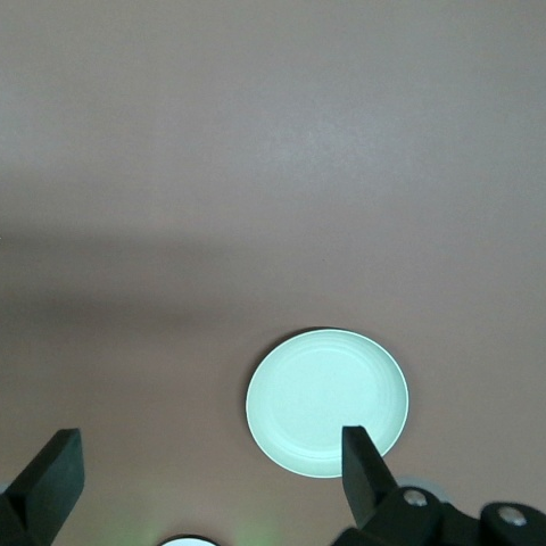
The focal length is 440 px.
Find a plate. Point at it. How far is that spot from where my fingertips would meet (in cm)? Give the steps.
Where the fingertips would meet: pixel (212, 435), depth ≈ 16.4 cm
Plate: pixel (325, 380), depth ≈ 62.3 cm
Forward = object depth − fingertip depth = 62.3 − 16.4 = 45.9 cm
Right of the fingertips ≈ 13.0 cm
Down from the fingertips ≈ 9.0 cm
Straight-line distance = √(forward² + right² + down²) = √(45.9² + 13.0² + 9.0²) = 48.5 cm
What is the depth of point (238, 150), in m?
0.567
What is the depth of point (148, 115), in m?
0.560
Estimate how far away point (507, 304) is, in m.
0.599
